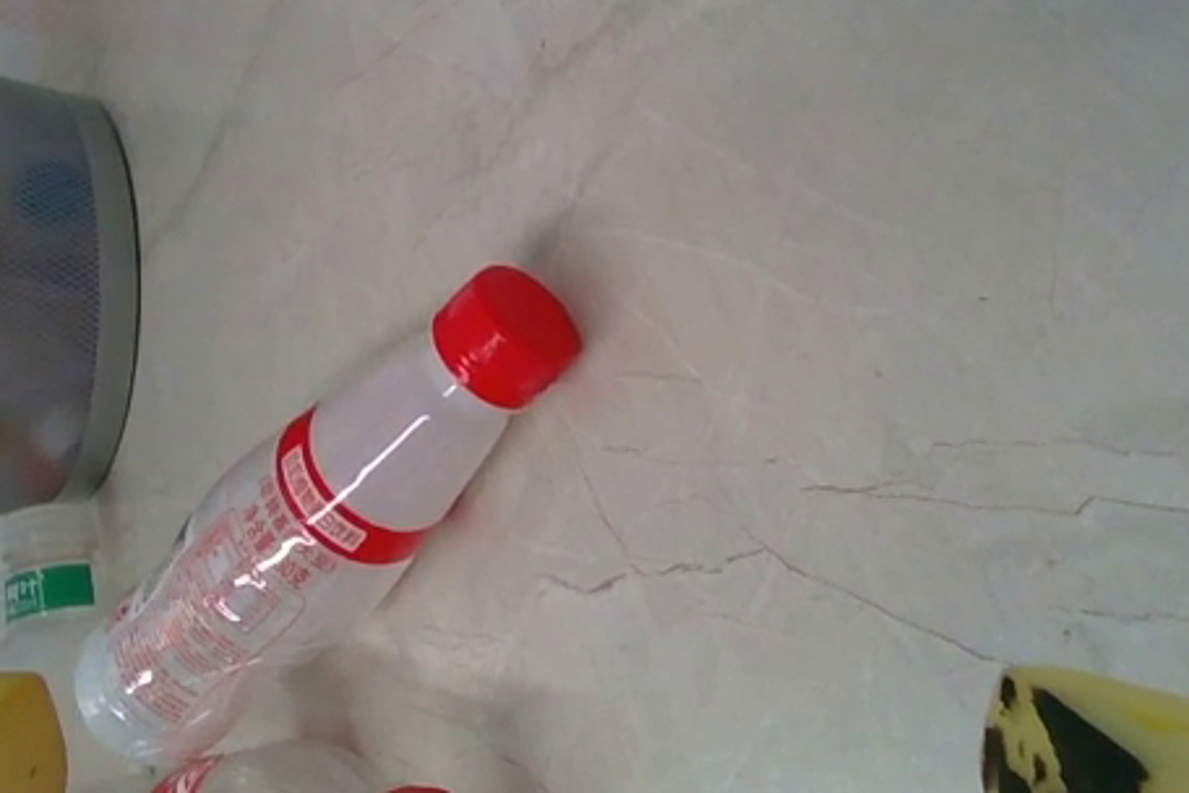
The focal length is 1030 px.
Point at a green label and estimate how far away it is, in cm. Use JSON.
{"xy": [50, 588], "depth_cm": 44.2}
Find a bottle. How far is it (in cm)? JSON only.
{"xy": [311, 528], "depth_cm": 25.3}
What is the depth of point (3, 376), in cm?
42.6
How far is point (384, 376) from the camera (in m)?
0.245
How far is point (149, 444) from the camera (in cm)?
44.7
